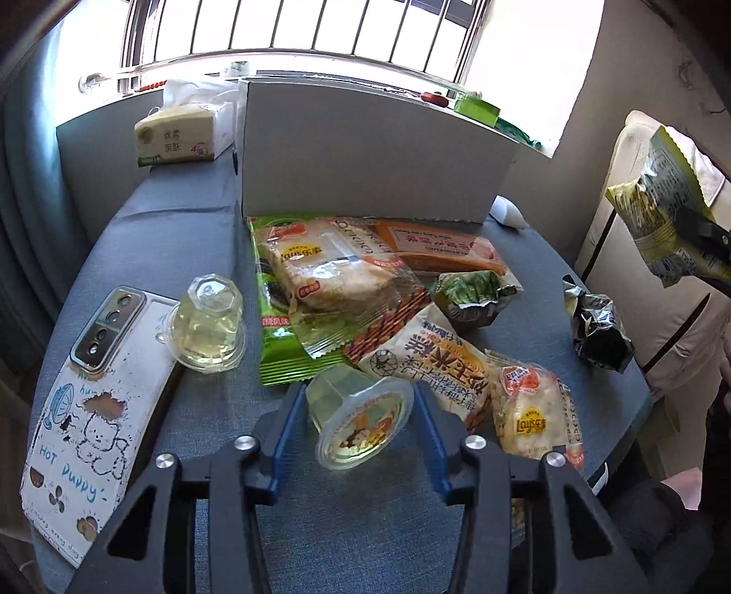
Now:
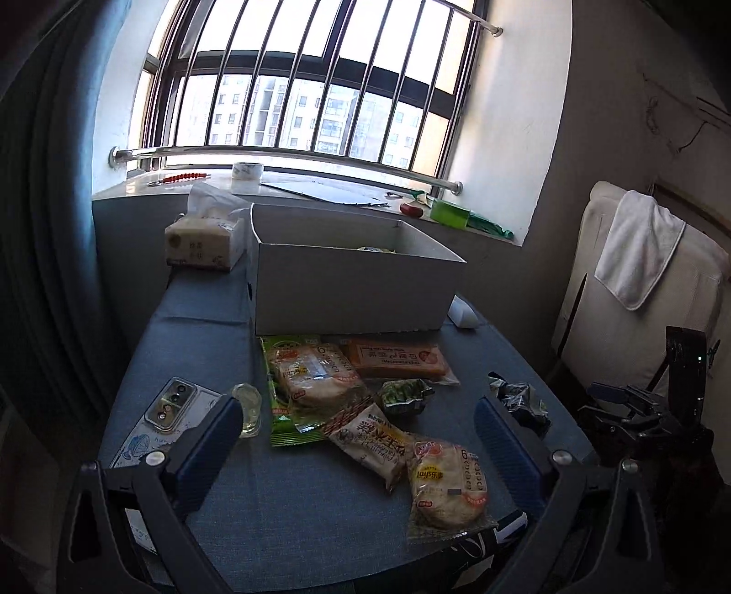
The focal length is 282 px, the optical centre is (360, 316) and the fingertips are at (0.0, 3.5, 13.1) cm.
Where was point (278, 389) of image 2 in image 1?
[273, 284]
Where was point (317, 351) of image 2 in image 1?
[336, 225]
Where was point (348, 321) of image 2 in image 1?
[372, 200]
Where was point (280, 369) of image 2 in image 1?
[276, 252]
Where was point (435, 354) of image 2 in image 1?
[489, 248]
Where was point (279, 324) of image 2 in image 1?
[275, 199]
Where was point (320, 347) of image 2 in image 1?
[340, 221]
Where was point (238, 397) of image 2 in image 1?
[198, 298]
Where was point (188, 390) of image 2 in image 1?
[133, 303]
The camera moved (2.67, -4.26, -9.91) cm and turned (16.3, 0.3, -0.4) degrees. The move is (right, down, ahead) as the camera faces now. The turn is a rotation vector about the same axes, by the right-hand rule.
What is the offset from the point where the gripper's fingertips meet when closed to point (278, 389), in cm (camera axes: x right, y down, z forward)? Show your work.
Same point in image 1: (273, 284)
Lens distortion: too large to triangulate
Depth: about 24.8 cm
Right of the camera: about -7.6 cm
Down from the camera: about 6.7 cm
From the fingertips = (right, down, depth) - fingertips = (-7.6, 6.7, 24.8) - (0.0, 3.5, 13.1) = (-7.6, 3.2, 11.7) cm
If I closed now, would that point be between the fingertips? no
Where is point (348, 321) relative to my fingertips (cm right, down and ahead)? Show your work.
Same point in image 1: (372, 200)
Lens distortion: too large to triangulate
Depth: about 36.5 cm
Right of the camera = (x - centre x) * depth / focal length = (348 - 360) * 36.5 / 282 = -1.6 cm
Down from the camera = (y - centre y) * depth / focal length = (321 - 316) * 36.5 / 282 = 0.6 cm
From the fingertips = (right, down, depth) - fingertips = (-1.6, 0.6, 36.5) - (0.0, 3.5, 13.1) = (-1.6, -2.9, 23.4) cm
If I closed now, would that point be between the fingertips? no
